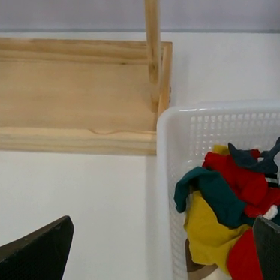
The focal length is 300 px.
In the approach direction, what's the distance between the fingertips and the socks at <251, 208>? Use centimetres. Answer: approx. 13.8 cm
how far is the white basket at <244, 109> away from the gripper tips
Use centimetres. Answer: approx. 33.6 cm
How far do I need to slide sideways to line up with the socks at <251, 208>? Use centimetres. Answer: right by 11.3 cm
